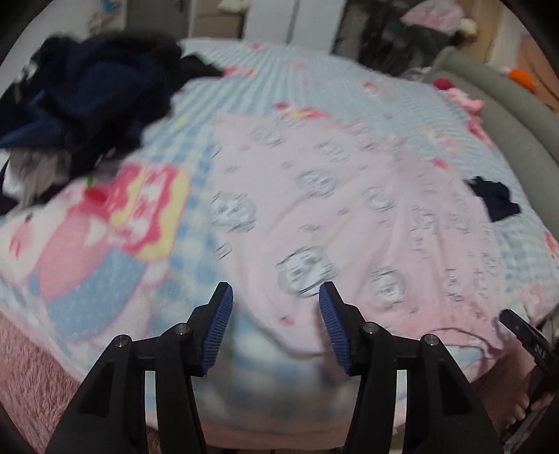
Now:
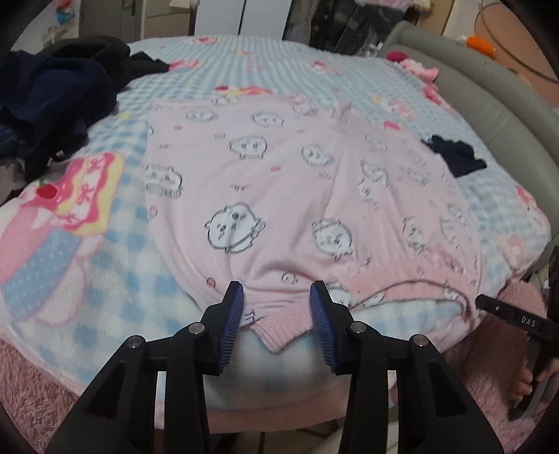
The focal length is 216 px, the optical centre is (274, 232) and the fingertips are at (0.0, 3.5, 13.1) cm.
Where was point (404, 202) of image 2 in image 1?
[448, 252]
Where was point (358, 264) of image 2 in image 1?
[406, 311]
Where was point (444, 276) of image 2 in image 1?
[471, 324]
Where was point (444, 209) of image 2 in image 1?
[480, 259]
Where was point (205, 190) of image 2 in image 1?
[276, 226]
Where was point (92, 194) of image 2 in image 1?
[152, 210]
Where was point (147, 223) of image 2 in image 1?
[218, 256]
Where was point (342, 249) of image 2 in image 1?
[395, 297]
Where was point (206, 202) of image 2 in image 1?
[277, 240]
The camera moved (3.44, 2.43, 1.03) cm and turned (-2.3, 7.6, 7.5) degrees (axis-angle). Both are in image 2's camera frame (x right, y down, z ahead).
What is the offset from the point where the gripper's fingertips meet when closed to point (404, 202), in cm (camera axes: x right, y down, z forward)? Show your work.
Match in image 1: (448, 252)
Lens distortion: too large to triangulate
Estimated depth ≈ 22.2 cm
Right of the camera ≈ 15.6 cm
Down from the camera ≈ -3.6 cm
Offset = (right, down, depth) − fingertips = (15.6, -3.6, 22.2) − (0.0, 3.5, 13.1) = (15.6, -7.1, 9.1) cm
Between the fingers? no
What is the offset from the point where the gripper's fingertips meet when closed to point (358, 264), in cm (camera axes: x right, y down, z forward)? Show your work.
Match in image 1: (406, 311)
Lens distortion: too large to triangulate
Estimated depth ≈ 16.1 cm
Right of the camera ≈ 6.7 cm
Down from the camera ≈ 2.5 cm
Offset = (right, down, depth) − fingertips = (6.7, 2.5, 16.1) − (0.0, 3.5, 13.1) = (6.7, -1.0, 3.0) cm
Between the fingers? no
